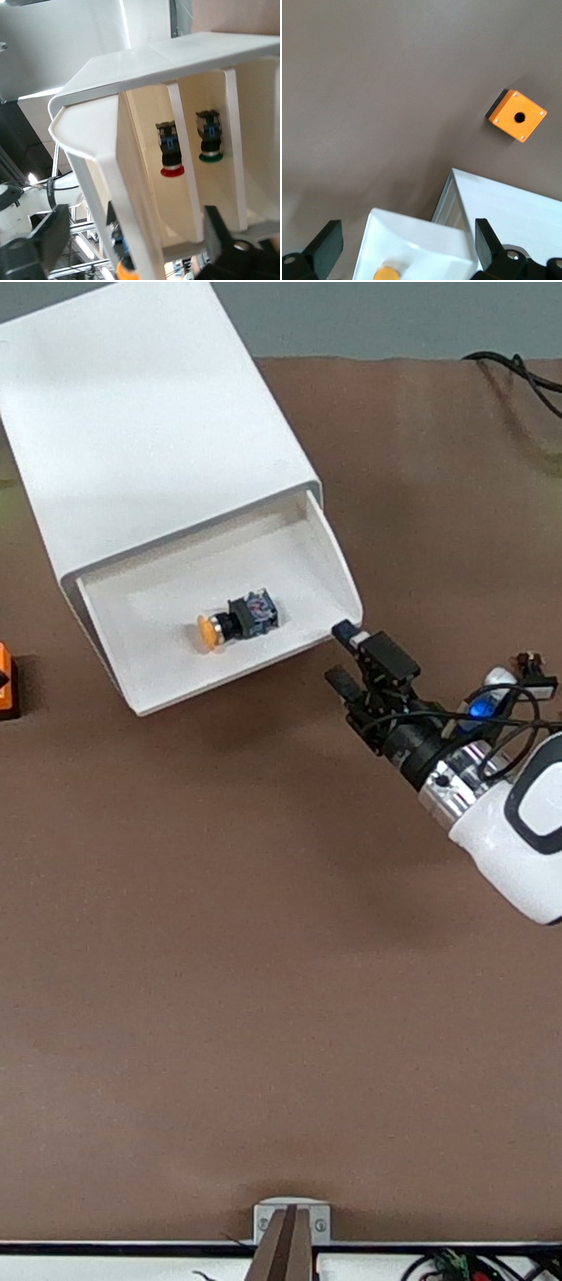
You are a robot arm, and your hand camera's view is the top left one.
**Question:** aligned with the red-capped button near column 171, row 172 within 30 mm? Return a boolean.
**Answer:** false

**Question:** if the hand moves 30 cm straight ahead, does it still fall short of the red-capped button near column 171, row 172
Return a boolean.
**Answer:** false

